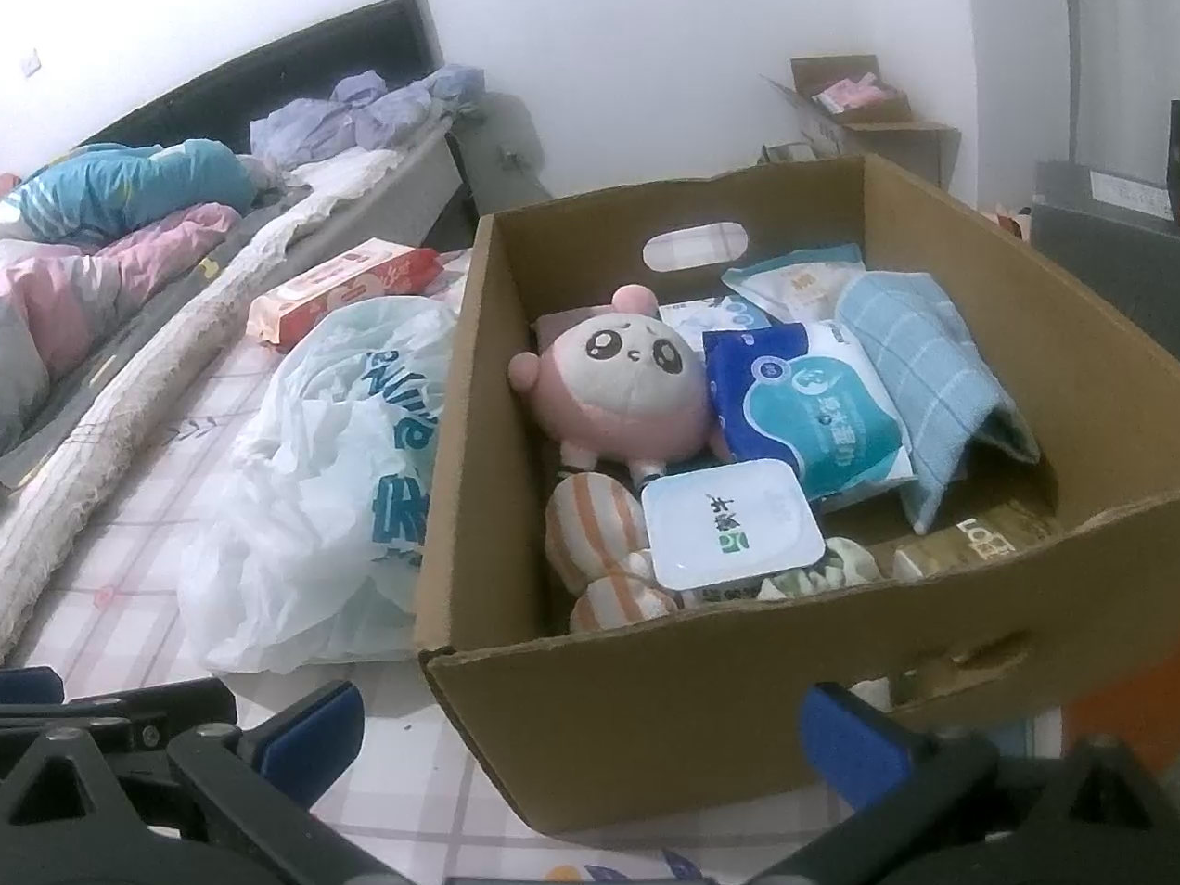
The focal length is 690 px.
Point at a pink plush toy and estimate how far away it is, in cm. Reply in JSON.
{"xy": [618, 390], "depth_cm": 32.4}
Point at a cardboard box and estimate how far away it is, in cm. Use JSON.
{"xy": [674, 712], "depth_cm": 17.0}
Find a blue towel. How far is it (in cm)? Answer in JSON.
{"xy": [906, 323], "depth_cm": 29.9}
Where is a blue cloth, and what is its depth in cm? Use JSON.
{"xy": [97, 193], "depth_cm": 96.6}
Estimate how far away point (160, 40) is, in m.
1.548
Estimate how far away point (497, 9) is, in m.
1.480
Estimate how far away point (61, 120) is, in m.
1.726
